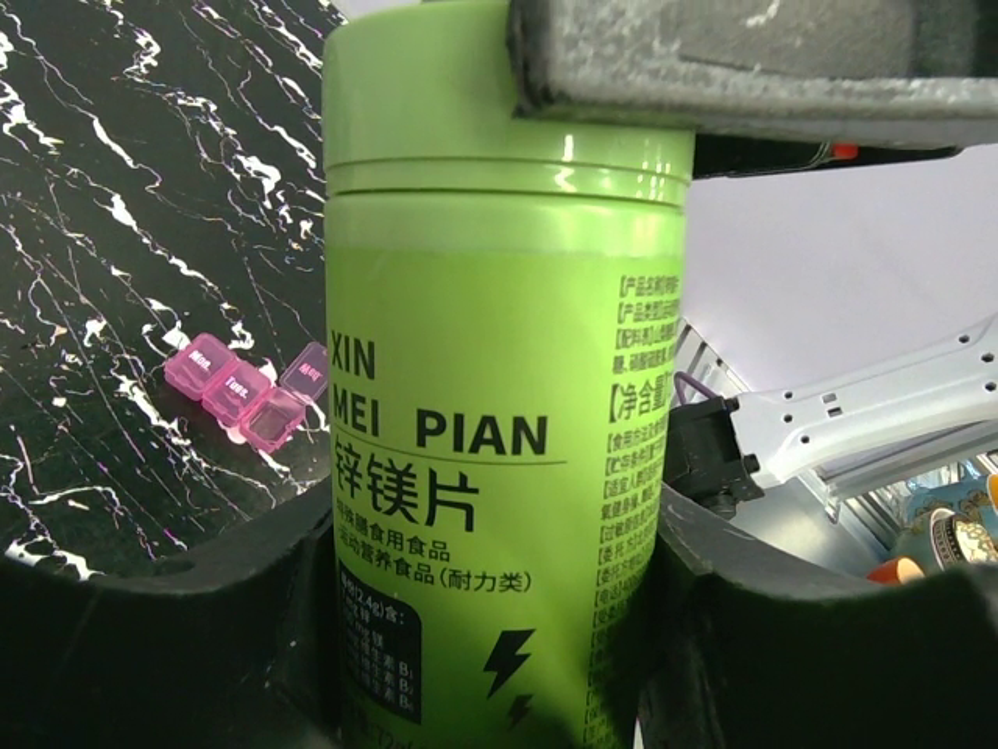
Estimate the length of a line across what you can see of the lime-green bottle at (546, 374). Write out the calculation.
Real size ≈ 4.4 cm
Endpoints: (331, 374), (668, 374)
Apparent size = 668 - 331 = 337 px
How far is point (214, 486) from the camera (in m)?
0.380
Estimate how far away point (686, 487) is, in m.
0.446
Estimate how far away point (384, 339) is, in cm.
7.2
